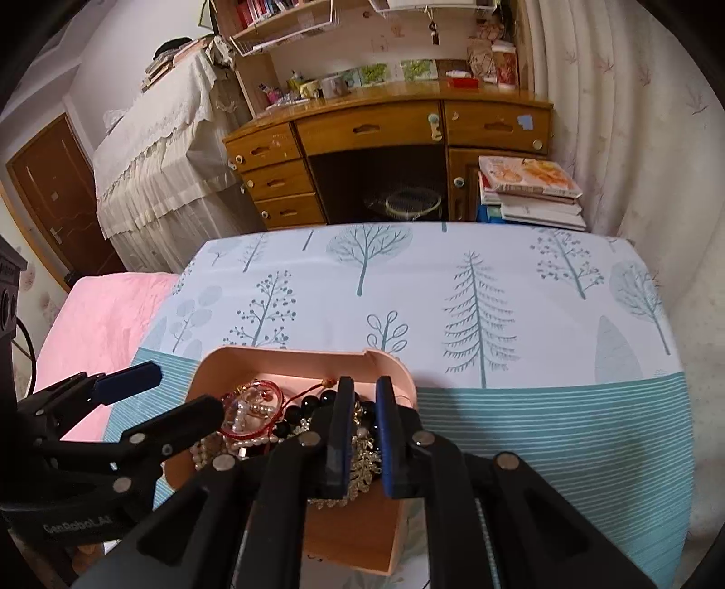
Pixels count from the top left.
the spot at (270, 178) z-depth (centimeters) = 98.6
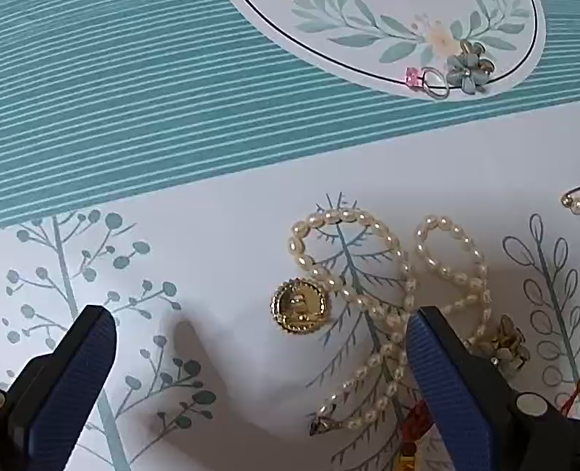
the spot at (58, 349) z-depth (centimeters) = 8.9
